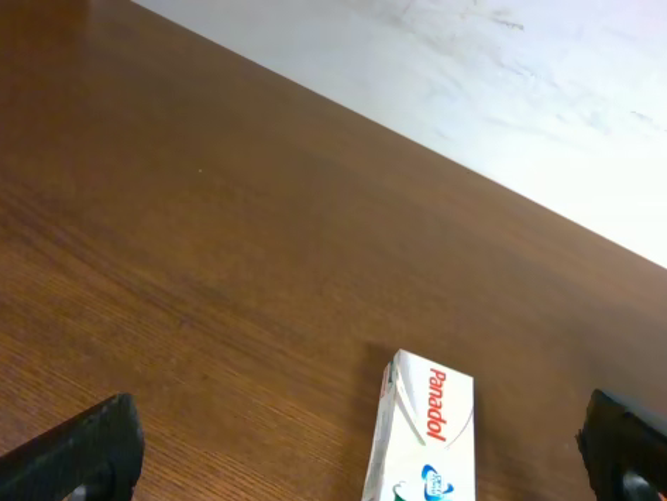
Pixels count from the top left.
You're trying to reach the box seen at (419, 477). Move left or right? Format: JSON
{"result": "right"}

how far away is the box seen at (419, 477) from the camera in this shot
Measure in cm. Format: JSON
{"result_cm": 22.2}

Which vertical way does the arm shift, in its camera's picture, to aim straight at the box seen at (419, 477)? Format: JSON
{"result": "down"}

